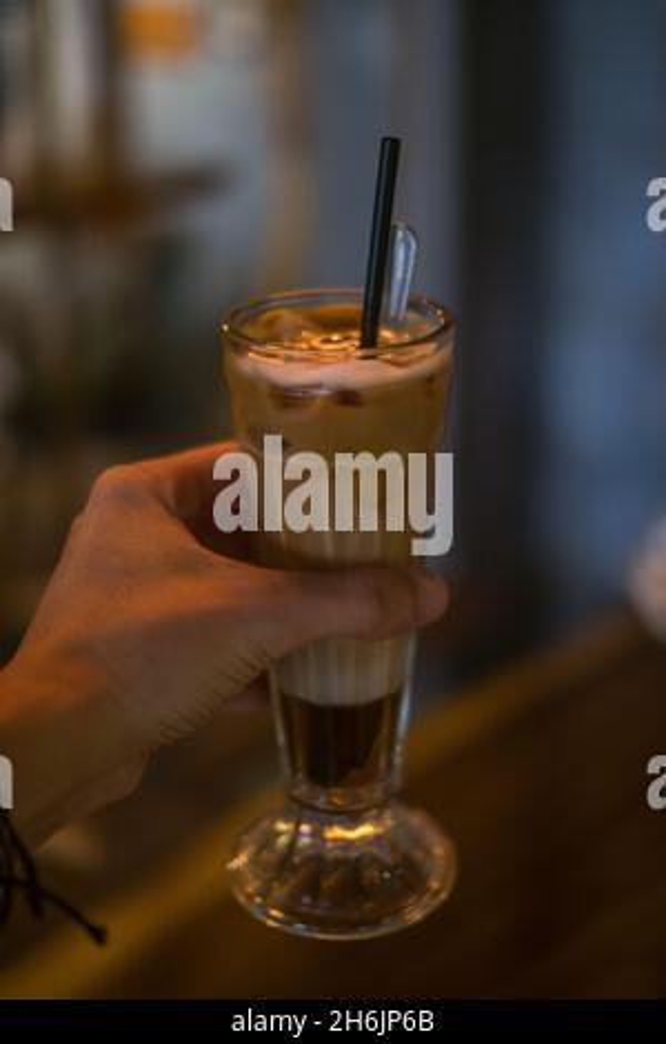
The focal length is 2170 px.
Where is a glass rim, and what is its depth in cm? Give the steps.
Position in the image: (331, 292)
Edges: (223, 320), (453, 320)
Size in the image = 453 - 223 = 230 px
Real size ≈ 7.2 cm
Distance = focal length * real size / size in the image = 2170 * 7.2 / 230 = 67.9 cm
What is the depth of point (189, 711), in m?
0.68
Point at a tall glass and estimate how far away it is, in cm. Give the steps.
Position in the image: (338, 676)
Edges: (329, 289), (347, 934)
Size in the image = sqrt((347 - 329)^2 + (934 - 289)^2) = 645 px
Real size ≈ 20.9 cm
Distance = focal length * real size / size in the image = 2170 * 20.9 / 645 = 70.3 cm
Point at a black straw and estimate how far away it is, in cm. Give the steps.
Position in the image: (380, 241)
Edges: (367, 347), (391, 138)
Size in the image = sqrt((391 - 367)^2 + (347 - 138)^2) = 210 px
Real size ≈ 6.2 cm
Distance = focal length * real size / size in the image = 2170 * 6.2 / 210 = 64.1 cm
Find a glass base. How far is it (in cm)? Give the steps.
Position in the image: (342, 871)
Edges: (231, 876), (453, 867)
Size in the image = sqrt((453 - 231)^2 + (876 - 867)^2) = 222 px
Real size ≈ 7.4 cm
Distance = focal length * real size / size in the image = 2170 * 7.4 / 222 = 72.3 cm
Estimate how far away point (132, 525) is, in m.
0.68
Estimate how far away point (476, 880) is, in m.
0.82
